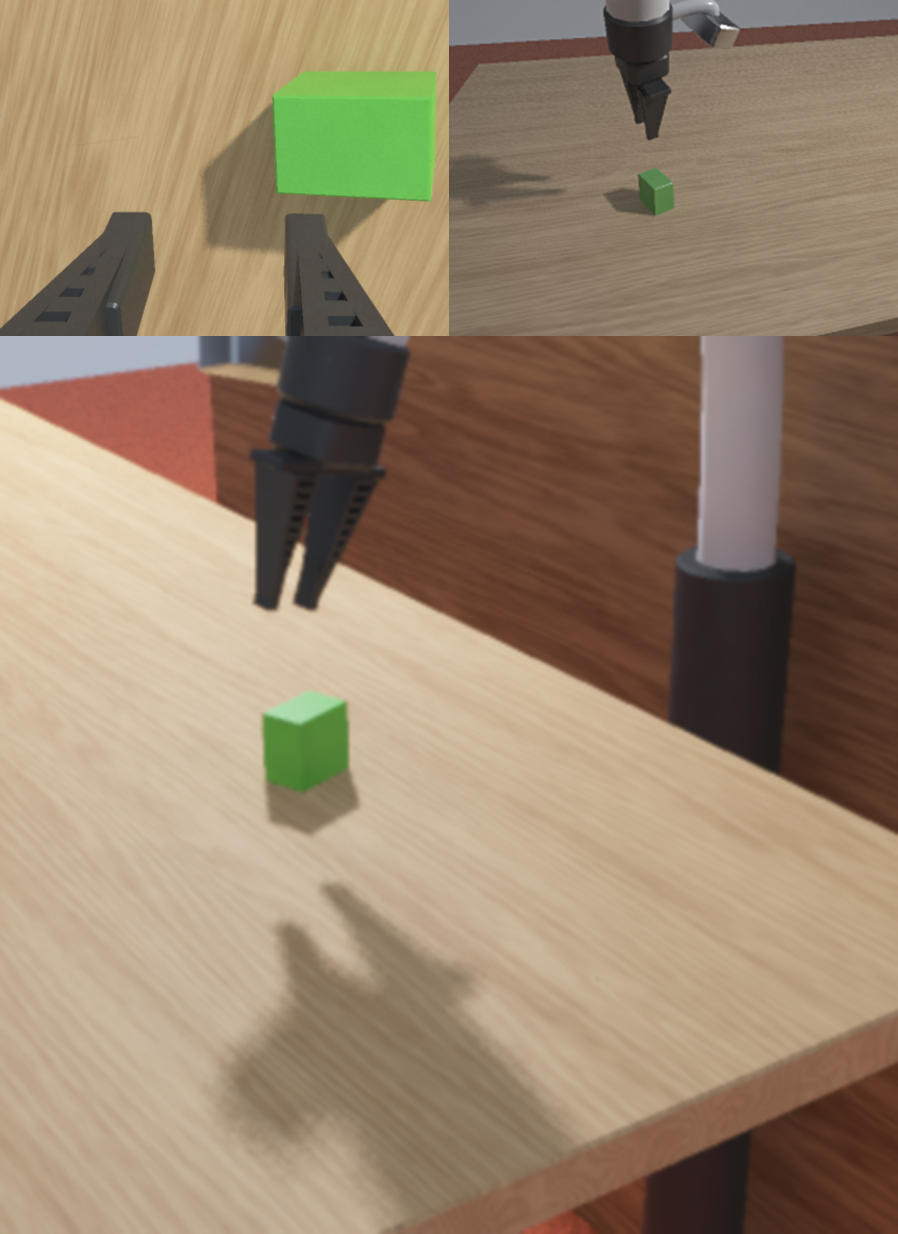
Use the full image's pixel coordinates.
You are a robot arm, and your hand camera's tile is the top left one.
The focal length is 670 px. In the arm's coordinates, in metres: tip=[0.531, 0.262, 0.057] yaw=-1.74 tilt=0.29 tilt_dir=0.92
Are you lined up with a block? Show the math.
Block: at (356, 134)
Going straight down, the gripper lands at: (295, 151)
Gap right in the image ≈ 0.016 m
Gap up in the image ≈ 0.006 m
Image right, in the arm's axes = (cos(yaw), sin(yaw)) = (cos(-1.74), sin(-1.74)) = (-0.168, -0.986)
Image up, in the arm's axes = (-sin(yaw), cos(yaw)) = (0.986, -0.168)
Move = gap right × image right + gap up × image up = 0.016 × (-0.168, -0.986) + 0.006 × (0.986, -0.168) = (0.003, -0.017) m
Target = tip + move = (0.531, 0.262) + (0.003, -0.017) = (0.534, 0.245) m
Distance to move = √(0.003² + (-0.017)²) = 0.017 m
Lined up (within 0.02 m)? 0.017 < 0.02, so yes
